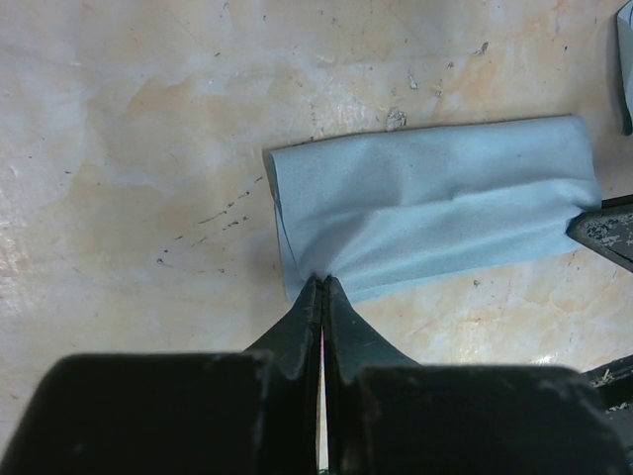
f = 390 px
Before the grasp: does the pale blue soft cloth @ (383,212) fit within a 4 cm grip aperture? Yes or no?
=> No.
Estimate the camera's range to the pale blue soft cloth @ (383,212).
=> The pale blue soft cloth @ (383,212) is at a depth of 0.15 m.
